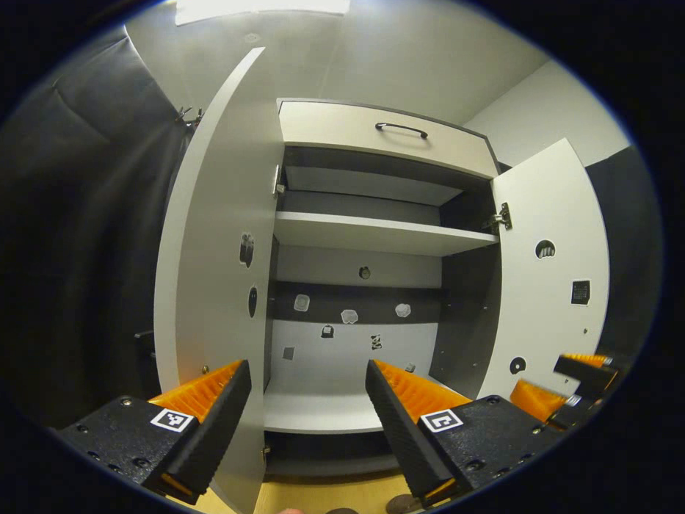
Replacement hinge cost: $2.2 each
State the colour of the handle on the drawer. The drawer handle is black.
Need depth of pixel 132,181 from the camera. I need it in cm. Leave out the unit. 41.7
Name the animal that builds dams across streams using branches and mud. The beaver
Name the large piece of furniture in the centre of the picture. A cabinet
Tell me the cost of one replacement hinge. One replacement hinge costs $2.2.
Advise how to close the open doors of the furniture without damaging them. Swing them gently on their hinges.
